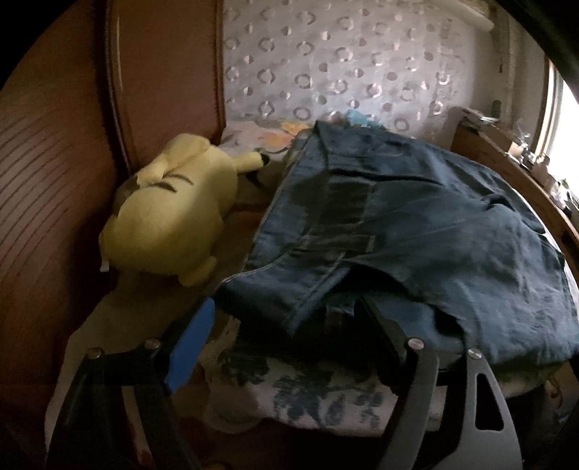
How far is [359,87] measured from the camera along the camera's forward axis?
5.157 feet

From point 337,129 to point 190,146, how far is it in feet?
0.98

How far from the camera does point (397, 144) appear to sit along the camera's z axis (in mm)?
372

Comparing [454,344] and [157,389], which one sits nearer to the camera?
[157,389]

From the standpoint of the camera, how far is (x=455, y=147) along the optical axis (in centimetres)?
162.6

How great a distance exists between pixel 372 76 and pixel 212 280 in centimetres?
209.6

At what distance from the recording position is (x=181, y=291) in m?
0.38

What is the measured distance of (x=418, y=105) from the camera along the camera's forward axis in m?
1.52

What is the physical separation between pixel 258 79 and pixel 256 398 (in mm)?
2164

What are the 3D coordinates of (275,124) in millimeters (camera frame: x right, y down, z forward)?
(-48, -659, 1129)

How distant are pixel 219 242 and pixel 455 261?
428 millimetres

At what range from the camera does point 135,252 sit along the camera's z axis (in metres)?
0.29

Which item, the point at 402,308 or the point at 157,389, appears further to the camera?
the point at 402,308

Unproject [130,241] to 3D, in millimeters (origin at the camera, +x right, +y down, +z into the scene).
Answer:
(-237, 0, 286)

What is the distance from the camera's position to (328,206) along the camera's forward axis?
0.20 m

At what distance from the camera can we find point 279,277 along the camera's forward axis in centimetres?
13.6

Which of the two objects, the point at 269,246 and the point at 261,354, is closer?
the point at 261,354

